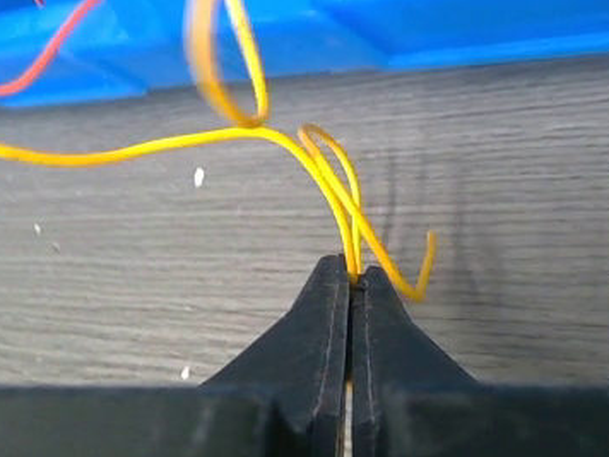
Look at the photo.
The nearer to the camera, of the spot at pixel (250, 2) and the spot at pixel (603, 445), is the spot at pixel (603, 445).
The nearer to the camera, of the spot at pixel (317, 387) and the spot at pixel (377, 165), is the spot at pixel (317, 387).
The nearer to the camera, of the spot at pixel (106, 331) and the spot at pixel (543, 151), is the spot at pixel (543, 151).
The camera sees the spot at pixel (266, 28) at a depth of 14.7 centimeters.
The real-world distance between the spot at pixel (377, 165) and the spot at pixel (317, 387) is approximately 11.1 centimeters.
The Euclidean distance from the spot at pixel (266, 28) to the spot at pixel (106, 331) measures 12.9 centimeters.
